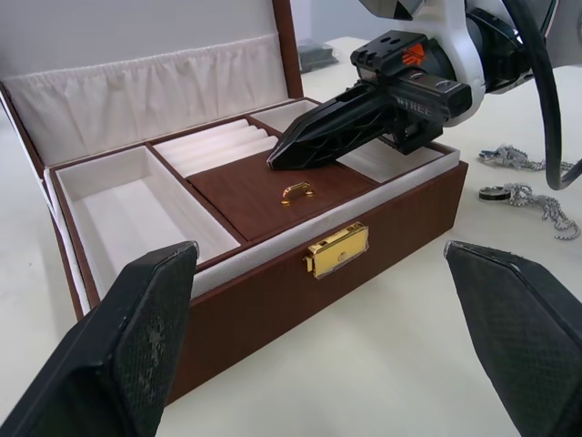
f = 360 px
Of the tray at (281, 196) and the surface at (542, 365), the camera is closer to the surface at (542, 365).
